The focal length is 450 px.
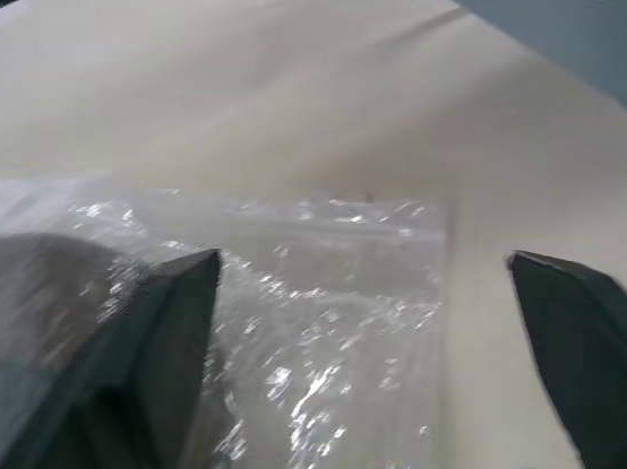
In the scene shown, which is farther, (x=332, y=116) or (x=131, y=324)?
(x=332, y=116)

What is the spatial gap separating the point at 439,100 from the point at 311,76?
7.6cm

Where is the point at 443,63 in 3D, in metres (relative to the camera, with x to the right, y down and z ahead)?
(0.069, -0.091, 0.237)

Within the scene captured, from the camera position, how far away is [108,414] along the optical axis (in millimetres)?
61

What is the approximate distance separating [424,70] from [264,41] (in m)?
0.108

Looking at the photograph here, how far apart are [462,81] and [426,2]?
2.96 inches

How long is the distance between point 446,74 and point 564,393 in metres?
0.193

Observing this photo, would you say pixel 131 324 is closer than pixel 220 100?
Yes

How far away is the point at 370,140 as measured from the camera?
219 mm

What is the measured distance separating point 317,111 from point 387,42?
6.3 cm

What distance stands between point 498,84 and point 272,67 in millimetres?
130

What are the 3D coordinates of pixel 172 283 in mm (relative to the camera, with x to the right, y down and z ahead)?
(-24, 8, 78)

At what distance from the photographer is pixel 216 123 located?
25.2cm

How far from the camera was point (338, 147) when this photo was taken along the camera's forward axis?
0.726 feet

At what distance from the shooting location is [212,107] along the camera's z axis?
261 millimetres

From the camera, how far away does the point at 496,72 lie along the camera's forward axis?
0.224 m

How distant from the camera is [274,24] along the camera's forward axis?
293 mm

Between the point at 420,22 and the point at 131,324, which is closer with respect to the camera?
the point at 131,324

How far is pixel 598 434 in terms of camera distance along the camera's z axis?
0.068 m

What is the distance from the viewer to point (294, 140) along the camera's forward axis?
0.758 ft

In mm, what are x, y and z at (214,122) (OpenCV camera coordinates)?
(-55, -63, 253)
